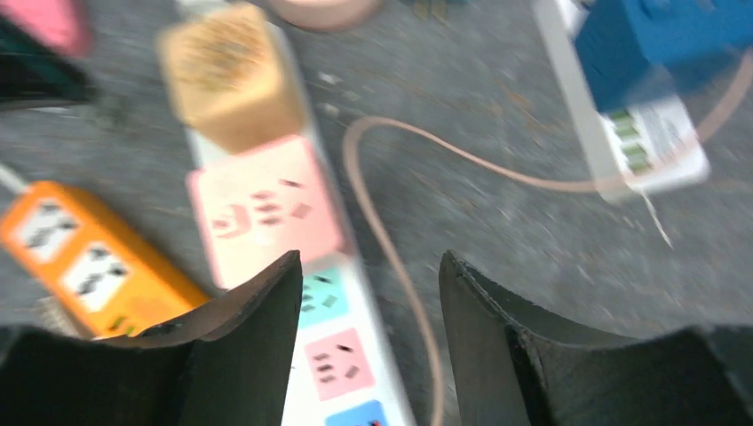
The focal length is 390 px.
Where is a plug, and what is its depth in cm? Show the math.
Position in the image: (231, 86)
Opposite edges: (171, 103), (284, 62)
Size in the image = √((284 - 171)² + (103 - 62)²) = 120 px
Actual size ≈ 6.0 cm
Depth = focal length · actual size / size in the image = 390 · 6.0 / 120 = 19.5 cm
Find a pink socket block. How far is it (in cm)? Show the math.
Position in the image: (259, 195)
Opposite edges: (202, 231), (327, 190)
Size in the image = √((327 - 202)² + (231 - 190)²) = 132 px
Actual size ≈ 6.0 cm
Depth = focal length · actual size / size in the image = 390 · 6.0 / 132 = 17.7 cm
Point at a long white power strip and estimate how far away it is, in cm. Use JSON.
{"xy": [359, 397], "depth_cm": 21.5}
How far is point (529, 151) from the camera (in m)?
0.260
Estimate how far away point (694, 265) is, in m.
0.239
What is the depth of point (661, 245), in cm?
24.3
